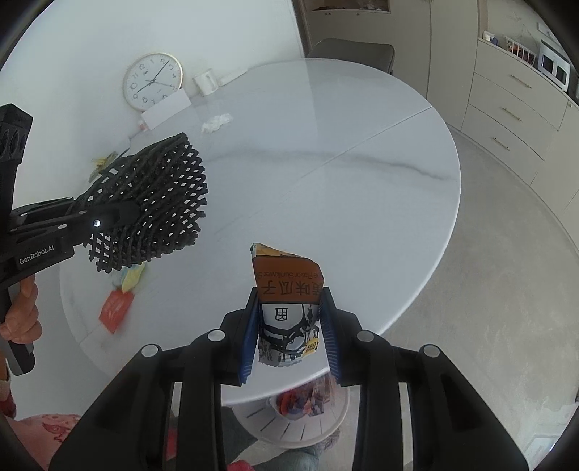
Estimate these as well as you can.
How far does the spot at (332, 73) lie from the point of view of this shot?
607 mm
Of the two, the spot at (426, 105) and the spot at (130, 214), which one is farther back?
The spot at (426, 105)
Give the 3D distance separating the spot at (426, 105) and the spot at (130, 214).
654 mm
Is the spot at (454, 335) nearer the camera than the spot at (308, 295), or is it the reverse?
The spot at (308, 295)
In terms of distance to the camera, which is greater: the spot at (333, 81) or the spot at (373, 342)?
The spot at (333, 81)
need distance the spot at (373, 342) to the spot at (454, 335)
1092 mm
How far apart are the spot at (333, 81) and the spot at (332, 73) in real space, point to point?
92 mm
